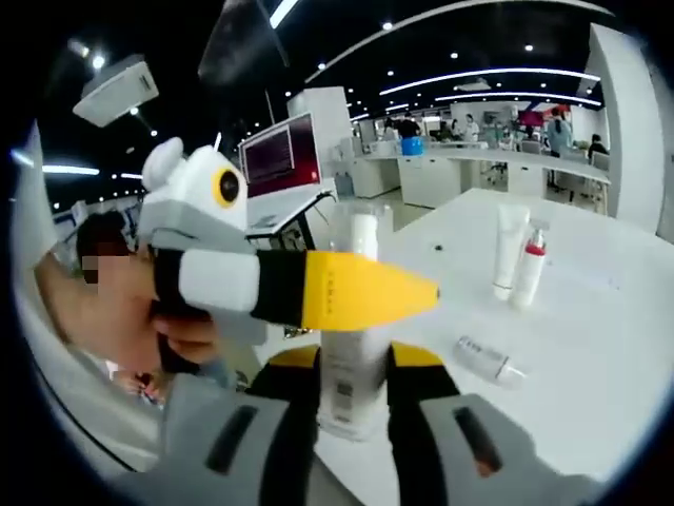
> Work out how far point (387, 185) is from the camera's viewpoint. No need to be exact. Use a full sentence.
In camera coordinates, point (387, 185) has a depth of 408 cm.
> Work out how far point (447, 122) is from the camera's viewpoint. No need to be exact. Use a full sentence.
In camera coordinates, point (447, 122) has a depth of 472 cm.
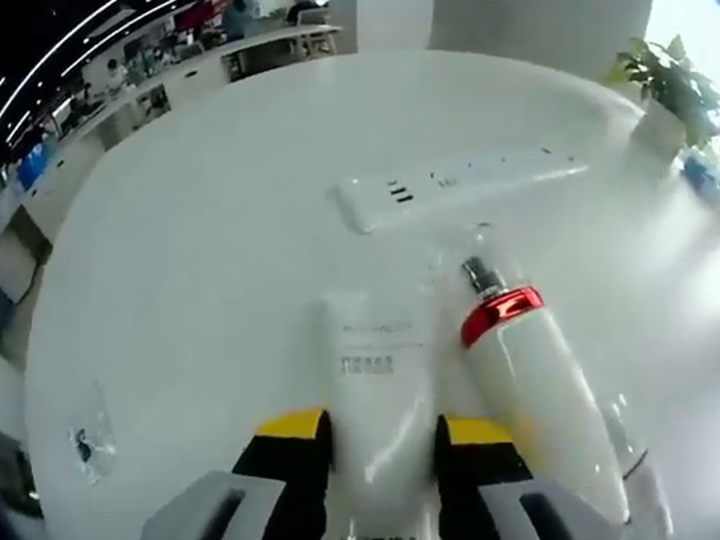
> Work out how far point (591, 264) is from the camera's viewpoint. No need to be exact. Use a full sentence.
In camera coordinates, point (591, 264) has a depth of 16 cm.
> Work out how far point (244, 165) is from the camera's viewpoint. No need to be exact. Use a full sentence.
In camera coordinates, point (244, 165) has a depth of 25 cm.
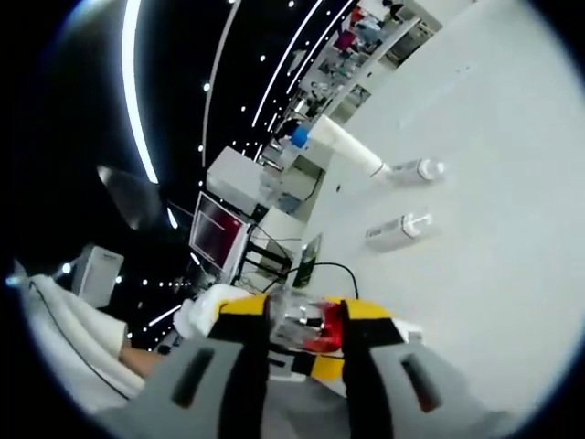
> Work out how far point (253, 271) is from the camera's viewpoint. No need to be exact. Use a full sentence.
In camera coordinates, point (253, 271) has a depth of 190 cm.
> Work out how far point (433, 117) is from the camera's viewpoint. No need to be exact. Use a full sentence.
In camera coordinates, point (433, 117) has a depth of 30 cm.
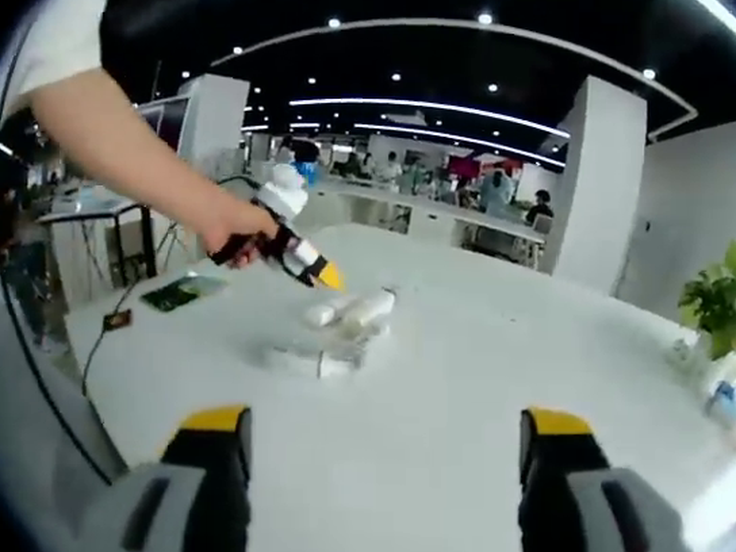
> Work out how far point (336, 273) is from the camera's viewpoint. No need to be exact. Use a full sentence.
In camera coordinates, point (336, 273) has a depth of 42 cm.
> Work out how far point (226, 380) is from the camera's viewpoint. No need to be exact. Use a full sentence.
In camera coordinates, point (226, 380) has a depth of 29 cm.
